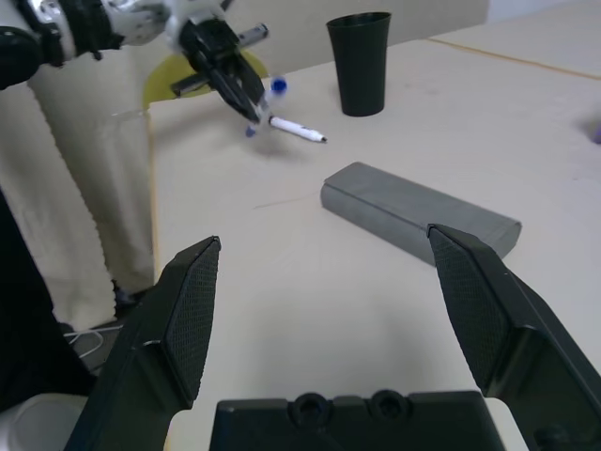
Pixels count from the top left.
[INFO] estimated depth of the case at (417, 211): 28.4 centimeters.
[INFO] camera-to-spot at (16, 313) distance: 57.5 centimeters.
[INFO] the spot at (199, 72) depth from viewpoint: 38.8 centimeters.
[INFO] depth to the spot at (461, 68): 61.1 centimeters.
